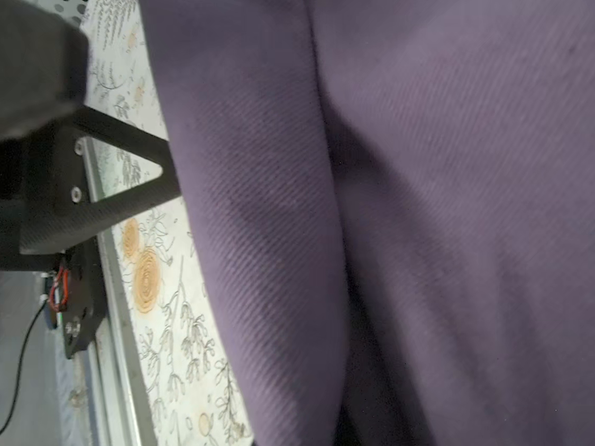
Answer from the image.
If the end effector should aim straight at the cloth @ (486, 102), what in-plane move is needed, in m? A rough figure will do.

Right: 0.04 m / up: 0.07 m

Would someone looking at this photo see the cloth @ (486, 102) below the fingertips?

No

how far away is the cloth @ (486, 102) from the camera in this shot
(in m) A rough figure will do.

Approximately 0.07 m

